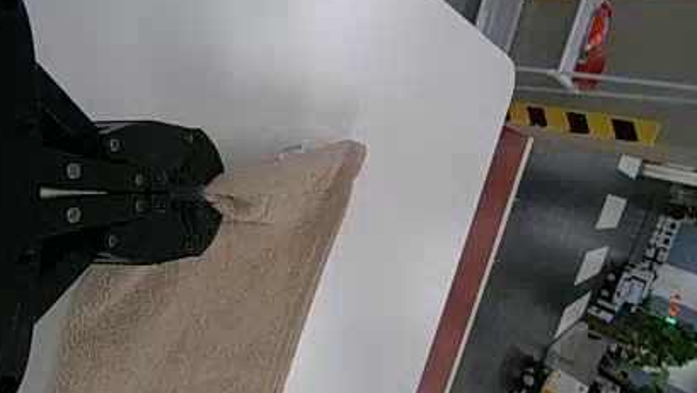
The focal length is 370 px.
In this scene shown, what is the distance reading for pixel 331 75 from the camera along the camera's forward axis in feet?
0.892

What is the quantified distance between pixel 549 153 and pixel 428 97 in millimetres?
3432

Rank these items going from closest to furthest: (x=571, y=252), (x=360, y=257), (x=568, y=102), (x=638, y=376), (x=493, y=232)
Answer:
(x=360, y=257) → (x=568, y=102) → (x=493, y=232) → (x=571, y=252) → (x=638, y=376)

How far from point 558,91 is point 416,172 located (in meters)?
1.711

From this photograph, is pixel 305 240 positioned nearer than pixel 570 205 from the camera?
Yes

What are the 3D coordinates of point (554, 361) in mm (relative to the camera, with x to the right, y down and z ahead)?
(3050, 2447, 5428)

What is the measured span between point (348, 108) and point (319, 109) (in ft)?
0.092

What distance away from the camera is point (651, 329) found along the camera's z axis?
7222 mm

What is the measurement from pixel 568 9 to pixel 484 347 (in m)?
3.083

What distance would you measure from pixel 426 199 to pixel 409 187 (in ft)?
0.125

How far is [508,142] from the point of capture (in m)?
2.570

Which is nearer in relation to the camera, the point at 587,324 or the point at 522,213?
the point at 522,213

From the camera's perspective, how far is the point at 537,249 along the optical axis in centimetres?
391.2

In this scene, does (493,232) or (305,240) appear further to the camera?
(493,232)

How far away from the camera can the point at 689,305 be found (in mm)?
10474

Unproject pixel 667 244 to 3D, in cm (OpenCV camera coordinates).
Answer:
(948.8, 142.2, 1086.6)

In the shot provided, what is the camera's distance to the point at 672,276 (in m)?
10.789

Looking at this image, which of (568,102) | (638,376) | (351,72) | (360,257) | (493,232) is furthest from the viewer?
(638,376)

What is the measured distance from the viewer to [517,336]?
4.319 metres

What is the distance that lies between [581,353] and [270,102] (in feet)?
28.400

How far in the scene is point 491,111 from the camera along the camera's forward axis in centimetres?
44.3

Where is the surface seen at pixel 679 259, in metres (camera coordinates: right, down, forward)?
(9.714, 1.854, 10.732)

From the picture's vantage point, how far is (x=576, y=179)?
13.587 feet
